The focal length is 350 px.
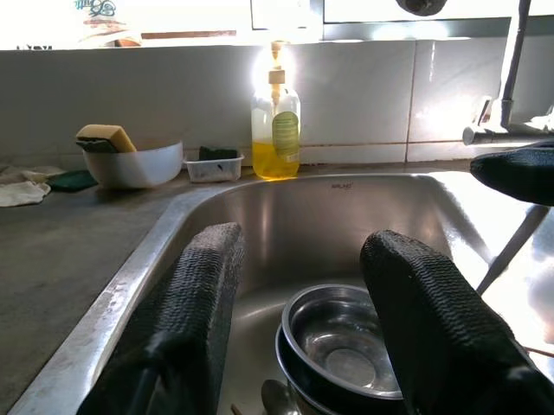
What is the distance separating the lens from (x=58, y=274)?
267mm

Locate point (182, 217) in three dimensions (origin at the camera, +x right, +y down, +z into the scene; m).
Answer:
(-0.105, 0.013, 0.374)

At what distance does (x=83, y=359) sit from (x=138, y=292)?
6.4 cm

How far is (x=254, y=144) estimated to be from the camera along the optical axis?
51.1cm

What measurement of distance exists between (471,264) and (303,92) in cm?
35.4

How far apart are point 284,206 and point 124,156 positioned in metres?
0.23

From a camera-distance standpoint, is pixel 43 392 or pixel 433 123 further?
pixel 433 123

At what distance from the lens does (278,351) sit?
0.34 metres

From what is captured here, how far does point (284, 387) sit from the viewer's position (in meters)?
0.38

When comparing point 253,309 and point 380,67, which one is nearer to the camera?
point 253,309

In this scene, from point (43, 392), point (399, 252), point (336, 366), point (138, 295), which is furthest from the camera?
point (336, 366)

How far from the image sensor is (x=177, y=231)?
34.3 cm

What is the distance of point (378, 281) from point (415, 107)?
532 mm

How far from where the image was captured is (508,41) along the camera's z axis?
0.43 meters

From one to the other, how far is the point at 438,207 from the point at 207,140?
0.37m

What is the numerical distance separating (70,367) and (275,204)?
0.36 m

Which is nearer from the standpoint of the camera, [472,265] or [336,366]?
[336,366]

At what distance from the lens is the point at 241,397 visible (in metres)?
0.38

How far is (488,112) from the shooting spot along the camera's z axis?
462 millimetres

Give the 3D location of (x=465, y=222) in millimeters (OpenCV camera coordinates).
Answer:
(262, 25, 496)

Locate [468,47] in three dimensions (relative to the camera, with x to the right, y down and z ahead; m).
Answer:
(0.286, -0.240, 0.530)

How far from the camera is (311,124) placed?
55.5 cm

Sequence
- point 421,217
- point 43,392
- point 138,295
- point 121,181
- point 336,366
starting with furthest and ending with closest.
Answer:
1. point 421,217
2. point 121,181
3. point 336,366
4. point 138,295
5. point 43,392
